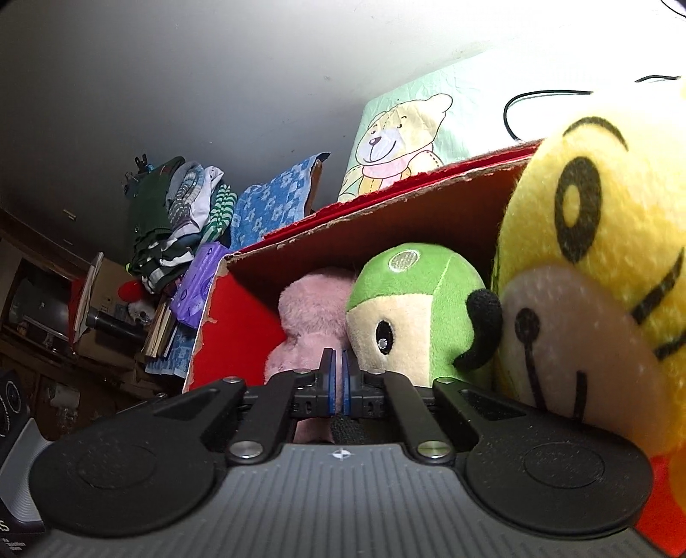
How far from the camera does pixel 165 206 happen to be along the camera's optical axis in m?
0.543

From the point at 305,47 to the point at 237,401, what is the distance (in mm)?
539

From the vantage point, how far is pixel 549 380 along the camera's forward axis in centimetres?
6.4

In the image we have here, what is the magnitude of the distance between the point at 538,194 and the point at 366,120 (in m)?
0.469

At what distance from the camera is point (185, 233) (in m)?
0.576

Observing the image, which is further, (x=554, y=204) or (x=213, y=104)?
(x=213, y=104)

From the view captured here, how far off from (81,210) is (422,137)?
1537mm

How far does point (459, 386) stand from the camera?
8.6cm

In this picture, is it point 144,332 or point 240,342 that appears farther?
point 144,332

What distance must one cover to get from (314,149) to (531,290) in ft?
2.132

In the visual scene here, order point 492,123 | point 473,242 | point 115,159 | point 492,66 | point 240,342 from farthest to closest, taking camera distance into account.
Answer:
point 115,159
point 492,66
point 492,123
point 240,342
point 473,242

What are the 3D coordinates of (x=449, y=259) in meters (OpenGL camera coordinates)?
(0.045, 0.008, -0.130)

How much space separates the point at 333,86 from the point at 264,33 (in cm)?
16.0

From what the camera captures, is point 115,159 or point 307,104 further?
point 115,159

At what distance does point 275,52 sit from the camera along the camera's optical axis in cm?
43.8

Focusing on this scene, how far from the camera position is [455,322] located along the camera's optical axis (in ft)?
0.386

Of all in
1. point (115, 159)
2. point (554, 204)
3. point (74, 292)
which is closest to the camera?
point (554, 204)

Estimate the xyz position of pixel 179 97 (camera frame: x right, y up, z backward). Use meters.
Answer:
(-0.355, 0.388, -0.539)

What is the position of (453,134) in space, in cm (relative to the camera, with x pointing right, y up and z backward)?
(12.4, 16.3, -32.3)

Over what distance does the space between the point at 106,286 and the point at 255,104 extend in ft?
2.752

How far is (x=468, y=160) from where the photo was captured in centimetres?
12.5

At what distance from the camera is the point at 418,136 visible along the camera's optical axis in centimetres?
36.8

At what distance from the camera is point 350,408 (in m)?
0.092
